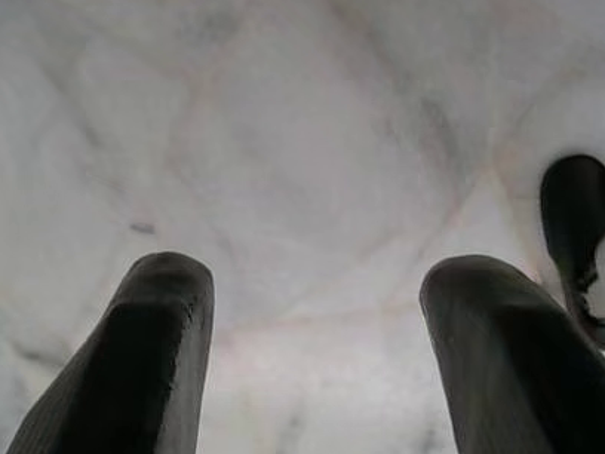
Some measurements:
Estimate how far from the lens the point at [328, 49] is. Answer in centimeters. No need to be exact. 63 centimeters
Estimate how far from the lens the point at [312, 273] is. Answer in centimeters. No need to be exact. 66 centimeters
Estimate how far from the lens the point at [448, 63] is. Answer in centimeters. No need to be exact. 61 centimeters
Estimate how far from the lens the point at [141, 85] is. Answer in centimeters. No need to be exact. 67 centimeters
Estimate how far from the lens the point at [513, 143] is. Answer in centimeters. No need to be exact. 61 centimeters
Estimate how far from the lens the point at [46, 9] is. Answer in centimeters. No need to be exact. 69 centimeters
